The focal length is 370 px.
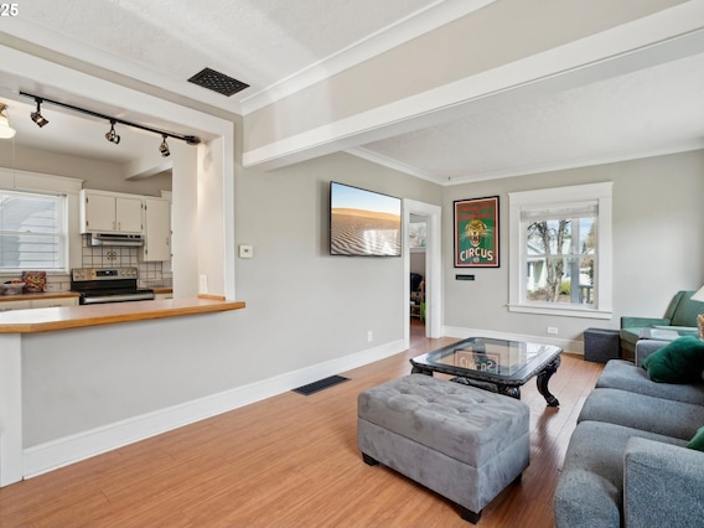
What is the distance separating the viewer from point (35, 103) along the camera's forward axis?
236 centimetres

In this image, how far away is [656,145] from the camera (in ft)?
13.6

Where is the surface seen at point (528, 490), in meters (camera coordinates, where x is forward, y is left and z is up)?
(1.98, -0.96, -1.23)

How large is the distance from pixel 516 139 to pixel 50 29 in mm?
3965

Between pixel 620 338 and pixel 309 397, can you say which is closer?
pixel 309 397

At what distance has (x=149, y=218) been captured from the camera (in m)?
5.15

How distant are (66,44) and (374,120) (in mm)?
1902

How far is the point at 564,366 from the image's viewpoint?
13.9 ft

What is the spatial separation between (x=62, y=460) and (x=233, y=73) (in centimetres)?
276

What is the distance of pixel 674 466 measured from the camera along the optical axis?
3.64 ft

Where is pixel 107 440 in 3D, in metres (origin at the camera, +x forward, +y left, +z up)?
(2.46, 1.62, -1.17)

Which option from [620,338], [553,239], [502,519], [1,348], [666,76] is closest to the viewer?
[502,519]

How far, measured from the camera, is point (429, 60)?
203 centimetres

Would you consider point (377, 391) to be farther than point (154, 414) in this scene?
No

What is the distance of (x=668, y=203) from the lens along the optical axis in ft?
13.9

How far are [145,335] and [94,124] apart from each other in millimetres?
2297

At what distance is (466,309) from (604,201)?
2387 mm

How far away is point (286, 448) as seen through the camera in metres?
2.48

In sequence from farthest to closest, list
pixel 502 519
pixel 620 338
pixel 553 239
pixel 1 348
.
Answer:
pixel 553 239, pixel 620 338, pixel 1 348, pixel 502 519

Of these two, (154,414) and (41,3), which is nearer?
(41,3)

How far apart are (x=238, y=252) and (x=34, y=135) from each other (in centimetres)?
283

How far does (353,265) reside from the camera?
4360mm

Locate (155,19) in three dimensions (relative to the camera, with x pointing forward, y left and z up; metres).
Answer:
(2.06, 1.09, 1.36)
